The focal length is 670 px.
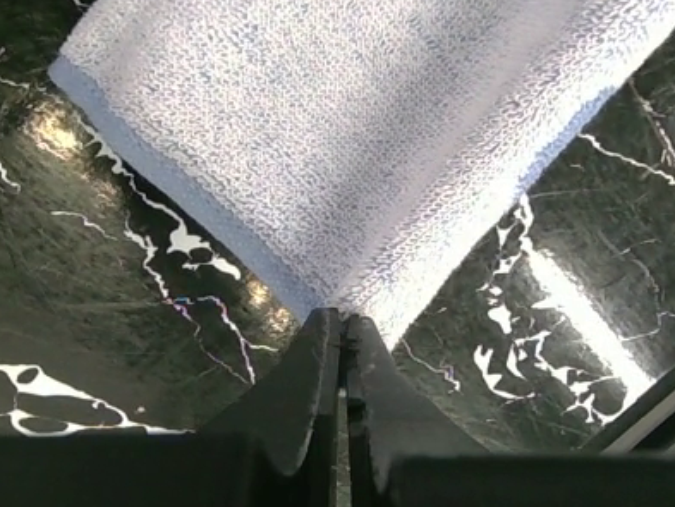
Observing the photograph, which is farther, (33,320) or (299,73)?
(33,320)

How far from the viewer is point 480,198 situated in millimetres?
145

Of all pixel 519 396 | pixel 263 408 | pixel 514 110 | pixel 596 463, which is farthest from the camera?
pixel 519 396

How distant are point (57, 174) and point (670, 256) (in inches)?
8.87

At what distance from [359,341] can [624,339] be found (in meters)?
0.192

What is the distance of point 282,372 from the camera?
0.106 meters

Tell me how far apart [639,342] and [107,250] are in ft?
0.703

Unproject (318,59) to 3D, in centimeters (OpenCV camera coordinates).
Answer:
(-0.5, -4.8, 16.7)

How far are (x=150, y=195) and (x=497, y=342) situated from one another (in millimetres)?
141

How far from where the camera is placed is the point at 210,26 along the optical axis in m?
0.163

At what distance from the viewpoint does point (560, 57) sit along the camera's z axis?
0.142m

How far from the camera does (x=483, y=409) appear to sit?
10.66 inches

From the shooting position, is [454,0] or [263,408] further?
[454,0]

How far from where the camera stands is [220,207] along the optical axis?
0.167 meters

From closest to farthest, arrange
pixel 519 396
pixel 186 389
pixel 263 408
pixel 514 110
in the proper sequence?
pixel 263 408
pixel 514 110
pixel 186 389
pixel 519 396

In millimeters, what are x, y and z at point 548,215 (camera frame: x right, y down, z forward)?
(76, -14, 239)

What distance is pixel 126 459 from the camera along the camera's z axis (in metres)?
0.035

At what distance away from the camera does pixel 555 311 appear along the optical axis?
0.849 feet

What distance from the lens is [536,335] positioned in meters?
0.262

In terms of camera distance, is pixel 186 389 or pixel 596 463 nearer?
pixel 596 463

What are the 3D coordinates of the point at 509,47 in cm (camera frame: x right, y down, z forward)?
(4.0, -4.8, 15.3)

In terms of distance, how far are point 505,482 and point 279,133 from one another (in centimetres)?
14.1

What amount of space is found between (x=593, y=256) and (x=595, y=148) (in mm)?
44
